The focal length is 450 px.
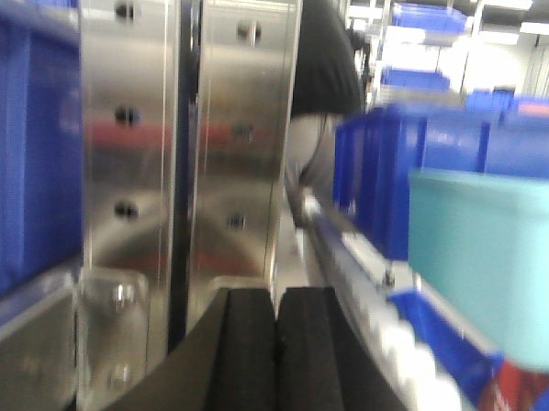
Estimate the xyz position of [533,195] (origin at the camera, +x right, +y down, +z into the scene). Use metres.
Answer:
(0.142, -0.005, 0.253)

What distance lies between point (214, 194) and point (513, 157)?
390 mm

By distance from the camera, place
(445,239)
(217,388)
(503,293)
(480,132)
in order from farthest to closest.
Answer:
(480,132)
(445,239)
(503,293)
(217,388)

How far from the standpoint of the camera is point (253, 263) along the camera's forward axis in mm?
291

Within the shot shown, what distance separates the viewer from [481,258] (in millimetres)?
301

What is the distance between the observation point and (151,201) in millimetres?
247

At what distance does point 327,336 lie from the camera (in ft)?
0.305

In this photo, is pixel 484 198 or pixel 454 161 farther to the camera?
pixel 454 161

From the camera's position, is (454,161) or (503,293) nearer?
(503,293)

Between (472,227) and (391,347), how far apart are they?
0.112m

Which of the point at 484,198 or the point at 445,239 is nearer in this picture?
the point at 484,198

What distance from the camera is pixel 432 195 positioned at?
42.4 centimetres

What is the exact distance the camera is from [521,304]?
26.2 centimetres

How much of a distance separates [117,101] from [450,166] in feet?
1.239

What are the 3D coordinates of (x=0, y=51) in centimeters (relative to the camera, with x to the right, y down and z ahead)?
(-14.3, -8.1, 23.4)

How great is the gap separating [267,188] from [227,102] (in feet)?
0.221

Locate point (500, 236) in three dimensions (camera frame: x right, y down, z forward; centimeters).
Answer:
(13.6, 1.8, 27.8)

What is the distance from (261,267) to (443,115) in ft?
0.962

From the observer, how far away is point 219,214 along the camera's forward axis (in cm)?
26.0

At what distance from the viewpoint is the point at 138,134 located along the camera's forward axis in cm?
23.7

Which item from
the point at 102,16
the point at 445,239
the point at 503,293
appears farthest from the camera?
the point at 445,239

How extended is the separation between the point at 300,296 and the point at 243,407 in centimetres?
3.5

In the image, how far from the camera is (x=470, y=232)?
32.6 cm
